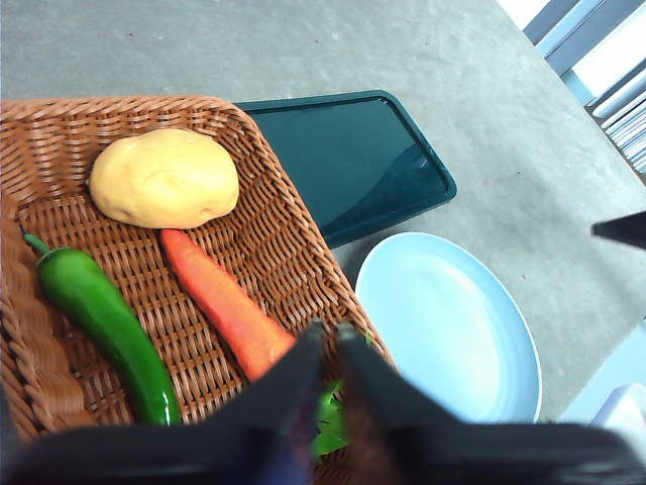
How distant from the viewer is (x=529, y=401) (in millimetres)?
404

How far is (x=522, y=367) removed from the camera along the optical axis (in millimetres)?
428

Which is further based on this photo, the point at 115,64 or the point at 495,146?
the point at 495,146

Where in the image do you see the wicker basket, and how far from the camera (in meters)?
(275, 228), 0.337 meters

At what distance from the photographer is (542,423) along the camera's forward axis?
0.057 meters

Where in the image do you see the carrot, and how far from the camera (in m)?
(228, 298), 0.290 m

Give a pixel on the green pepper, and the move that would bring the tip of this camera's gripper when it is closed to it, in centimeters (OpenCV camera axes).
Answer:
(102, 312), offset (-12.4, 1.1, 11.7)

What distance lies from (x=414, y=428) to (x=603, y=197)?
2.651ft

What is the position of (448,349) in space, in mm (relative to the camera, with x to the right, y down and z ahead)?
(106, 96, 414)

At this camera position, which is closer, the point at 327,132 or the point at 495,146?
the point at 327,132

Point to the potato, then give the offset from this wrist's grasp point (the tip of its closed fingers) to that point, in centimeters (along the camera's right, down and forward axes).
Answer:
(163, 178), offset (-10.2, -6.6, 14.7)

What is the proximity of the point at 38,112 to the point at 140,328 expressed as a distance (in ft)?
0.465

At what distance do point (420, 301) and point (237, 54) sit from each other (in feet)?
1.034

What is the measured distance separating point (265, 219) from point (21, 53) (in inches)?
9.17

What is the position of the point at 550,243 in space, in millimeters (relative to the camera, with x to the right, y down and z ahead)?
(284, 0, 594)

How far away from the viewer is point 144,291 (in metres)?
0.297

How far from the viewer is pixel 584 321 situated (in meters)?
0.542

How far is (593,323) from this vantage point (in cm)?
54.7

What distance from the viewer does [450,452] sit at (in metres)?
0.052

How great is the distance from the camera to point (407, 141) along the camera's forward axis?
549mm

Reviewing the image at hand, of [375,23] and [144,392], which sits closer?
[144,392]
